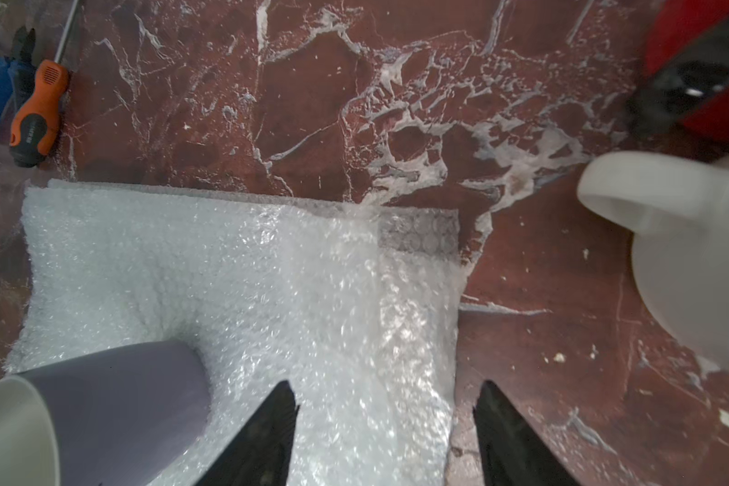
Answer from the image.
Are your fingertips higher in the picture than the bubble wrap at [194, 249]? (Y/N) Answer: N
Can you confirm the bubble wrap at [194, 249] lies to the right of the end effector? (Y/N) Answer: N
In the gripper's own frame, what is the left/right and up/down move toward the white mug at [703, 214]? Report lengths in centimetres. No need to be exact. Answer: 9 cm to the right, then 5 cm up
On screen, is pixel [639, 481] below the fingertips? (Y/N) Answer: Y
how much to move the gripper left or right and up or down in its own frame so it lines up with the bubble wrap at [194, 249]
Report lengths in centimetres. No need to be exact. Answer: 15 cm to the left, then 4 cm down
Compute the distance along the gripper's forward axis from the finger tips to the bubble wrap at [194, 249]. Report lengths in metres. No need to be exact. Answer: 0.14 m
